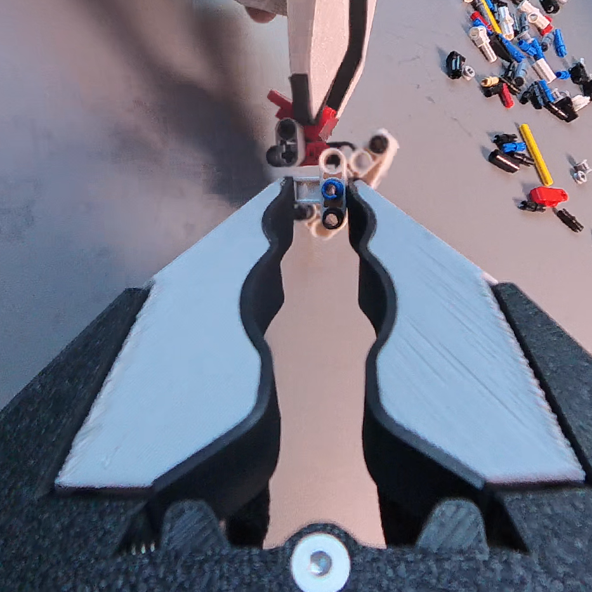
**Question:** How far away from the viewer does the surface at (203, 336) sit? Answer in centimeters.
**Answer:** About 8.7 centimeters from the camera.

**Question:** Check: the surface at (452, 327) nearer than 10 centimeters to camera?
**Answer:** yes

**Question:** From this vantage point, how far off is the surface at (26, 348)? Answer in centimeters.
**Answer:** About 14.2 centimeters from the camera.

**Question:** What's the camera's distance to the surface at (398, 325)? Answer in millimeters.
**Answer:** Roughly 87 millimeters from the viewpoint.

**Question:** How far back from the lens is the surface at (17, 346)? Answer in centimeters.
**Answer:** Roughly 14.2 centimeters.

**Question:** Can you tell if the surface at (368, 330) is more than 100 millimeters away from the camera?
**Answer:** yes

